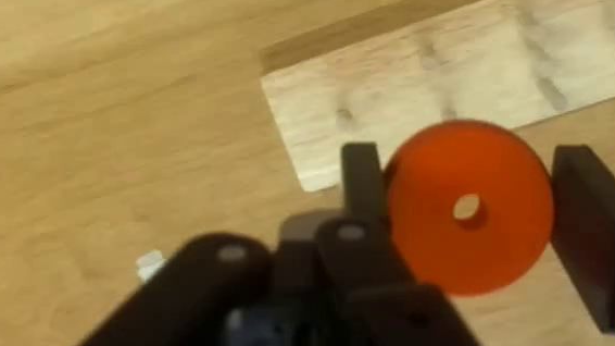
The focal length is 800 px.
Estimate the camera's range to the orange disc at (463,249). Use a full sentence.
The estimated depth of the orange disc at (463,249) from the camera is 164 millimetres.

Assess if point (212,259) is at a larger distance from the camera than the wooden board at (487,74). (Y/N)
N

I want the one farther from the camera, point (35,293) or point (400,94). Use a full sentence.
For point (35,293) versus point (400,94), the deeper object is point (35,293).

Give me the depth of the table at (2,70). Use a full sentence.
Seen from the camera, the table at (2,70) lies at a depth of 344 millimetres.

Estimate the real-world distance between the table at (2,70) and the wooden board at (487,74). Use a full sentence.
The segment joining the table at (2,70) and the wooden board at (487,74) has a length of 205 millimetres.

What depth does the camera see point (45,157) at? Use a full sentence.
The depth of point (45,157) is 356 millimetres.

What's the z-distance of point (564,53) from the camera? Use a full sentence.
Point (564,53) lies at roughly 310 millimetres from the camera.

